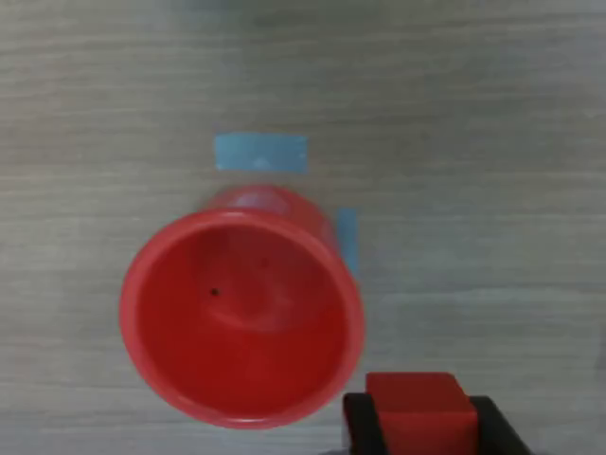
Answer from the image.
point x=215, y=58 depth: 26.4 cm
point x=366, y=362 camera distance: 31.1 cm
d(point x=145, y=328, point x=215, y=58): 12.4 cm
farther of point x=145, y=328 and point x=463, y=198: point x=463, y=198
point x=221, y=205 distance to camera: 25.3 cm
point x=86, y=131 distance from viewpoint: 27.9 cm
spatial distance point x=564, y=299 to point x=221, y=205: 17.7 cm
